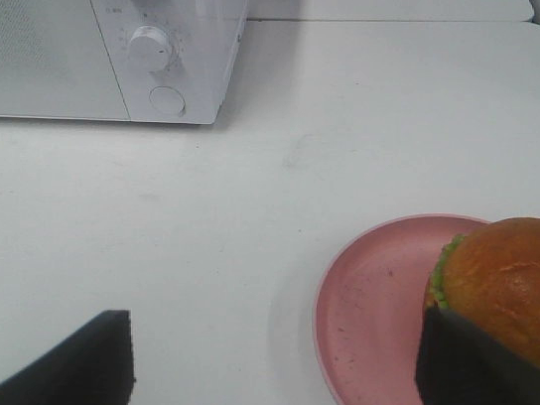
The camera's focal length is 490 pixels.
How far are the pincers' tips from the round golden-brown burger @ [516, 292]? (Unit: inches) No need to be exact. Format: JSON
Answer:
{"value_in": 9}
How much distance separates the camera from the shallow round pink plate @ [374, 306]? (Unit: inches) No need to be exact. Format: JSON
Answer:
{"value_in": 15}
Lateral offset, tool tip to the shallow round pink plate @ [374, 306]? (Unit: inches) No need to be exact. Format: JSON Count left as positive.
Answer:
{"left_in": -3}
